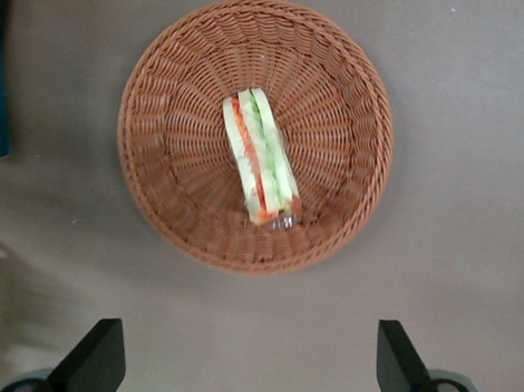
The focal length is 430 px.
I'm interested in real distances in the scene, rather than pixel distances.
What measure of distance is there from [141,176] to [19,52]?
0.697 feet

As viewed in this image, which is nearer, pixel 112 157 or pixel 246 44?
pixel 246 44

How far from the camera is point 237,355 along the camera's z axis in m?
0.578

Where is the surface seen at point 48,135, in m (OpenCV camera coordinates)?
(-0.261, -0.075, 0.542)

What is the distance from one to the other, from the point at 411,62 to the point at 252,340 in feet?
1.294

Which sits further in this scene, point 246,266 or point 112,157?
point 112,157

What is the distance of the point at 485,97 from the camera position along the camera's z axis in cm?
46.5

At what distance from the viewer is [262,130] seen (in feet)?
1.449

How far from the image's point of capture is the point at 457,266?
51.2 cm

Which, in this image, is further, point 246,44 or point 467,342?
point 467,342

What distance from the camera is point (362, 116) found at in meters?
0.459

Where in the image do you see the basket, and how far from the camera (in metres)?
(173, 104), 0.508 metres

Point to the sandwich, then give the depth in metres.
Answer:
(260, 162), 0.416 metres

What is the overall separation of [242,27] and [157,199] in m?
0.214

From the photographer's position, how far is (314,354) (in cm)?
56.3

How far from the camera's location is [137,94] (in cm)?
47.2

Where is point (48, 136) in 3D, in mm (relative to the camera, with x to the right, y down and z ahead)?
(-261, -74, 542)

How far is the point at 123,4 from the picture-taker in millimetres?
495

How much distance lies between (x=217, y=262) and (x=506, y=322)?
364 mm
